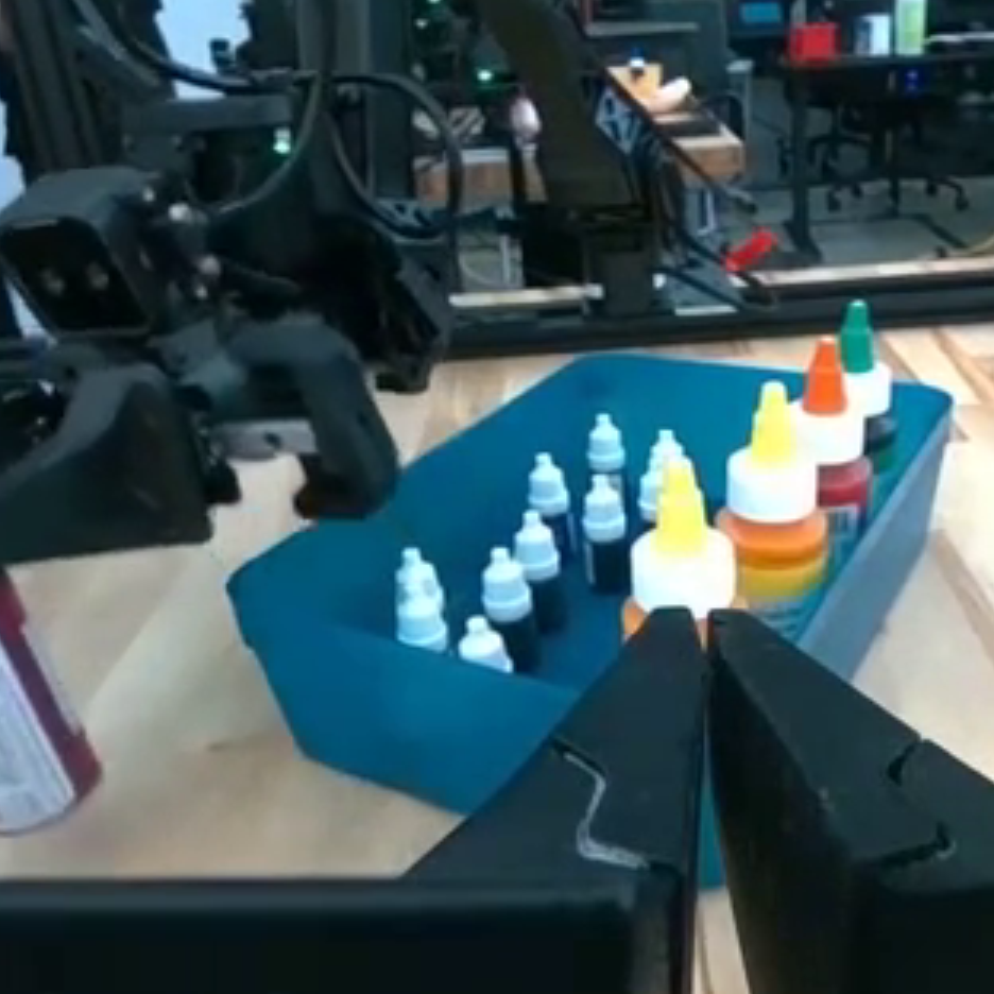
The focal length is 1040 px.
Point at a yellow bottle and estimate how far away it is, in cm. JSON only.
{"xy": [683, 555], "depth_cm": 25.9}
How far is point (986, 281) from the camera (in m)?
0.766
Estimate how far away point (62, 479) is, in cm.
28.7
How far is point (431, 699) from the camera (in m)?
0.293
